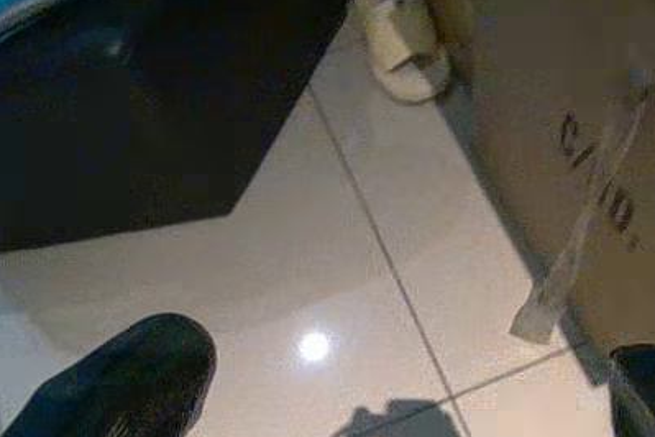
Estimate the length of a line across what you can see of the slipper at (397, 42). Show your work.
Real size ~ 8.8 cm
Edges: (370, 54), (434, 27)
Size in the image = sqrt((434 - 370)**2 + (54 - 27)**2) = 69 px
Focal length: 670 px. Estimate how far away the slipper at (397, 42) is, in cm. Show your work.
Depth = focal length * real size / size in the image = 670 * 8.8 / 69 = 85.4 cm
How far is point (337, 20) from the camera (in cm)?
93.6
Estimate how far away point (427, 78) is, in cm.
86.5
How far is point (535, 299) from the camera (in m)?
0.747
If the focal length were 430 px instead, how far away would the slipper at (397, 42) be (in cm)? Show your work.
Depth = focal length * real size / size in the image = 430 * 8.8 / 69 = 54.8 cm
